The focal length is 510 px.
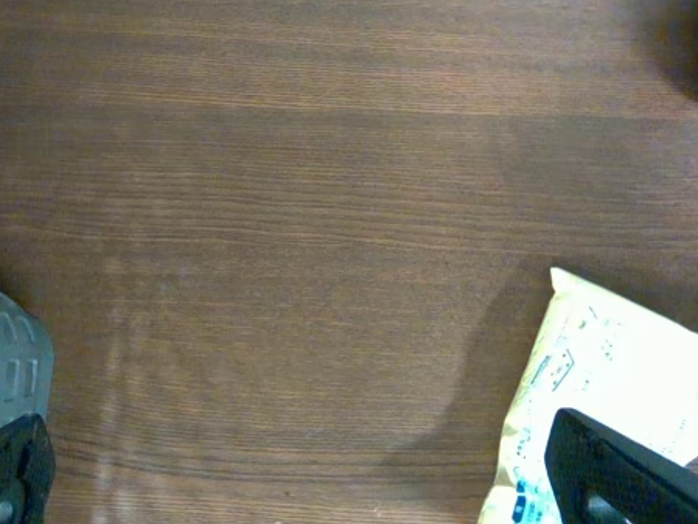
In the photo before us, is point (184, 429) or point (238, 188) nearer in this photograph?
point (184, 429)

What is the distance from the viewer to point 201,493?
1.094 feet

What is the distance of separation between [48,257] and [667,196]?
458 mm

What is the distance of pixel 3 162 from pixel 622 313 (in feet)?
1.478

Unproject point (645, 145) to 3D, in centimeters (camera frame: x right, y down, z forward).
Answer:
(22.1, -8.7, 39.6)

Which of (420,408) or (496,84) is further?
(496,84)

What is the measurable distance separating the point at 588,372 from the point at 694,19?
0.992 feet

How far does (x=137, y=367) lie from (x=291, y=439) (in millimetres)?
119

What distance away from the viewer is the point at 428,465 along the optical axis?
34.7cm

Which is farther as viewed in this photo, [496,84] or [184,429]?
[496,84]

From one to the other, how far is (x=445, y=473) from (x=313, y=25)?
34.7 centimetres

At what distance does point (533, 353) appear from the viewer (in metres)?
0.344

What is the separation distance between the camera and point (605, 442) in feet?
0.274

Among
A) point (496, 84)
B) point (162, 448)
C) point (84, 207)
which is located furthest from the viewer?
point (496, 84)

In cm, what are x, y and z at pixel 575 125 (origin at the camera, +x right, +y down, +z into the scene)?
(17.0, -10.3, 39.6)

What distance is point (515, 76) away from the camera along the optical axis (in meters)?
0.400

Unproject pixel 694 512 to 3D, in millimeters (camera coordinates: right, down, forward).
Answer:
(42, 31, 66)

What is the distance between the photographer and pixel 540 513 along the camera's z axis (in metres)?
0.306

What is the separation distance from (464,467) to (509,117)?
0.256m

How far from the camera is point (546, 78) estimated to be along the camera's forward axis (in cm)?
40.1

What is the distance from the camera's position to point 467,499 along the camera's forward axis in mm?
345

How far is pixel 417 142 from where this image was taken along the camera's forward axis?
1.267 feet

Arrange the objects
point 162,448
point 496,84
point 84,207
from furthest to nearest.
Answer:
point 496,84, point 84,207, point 162,448
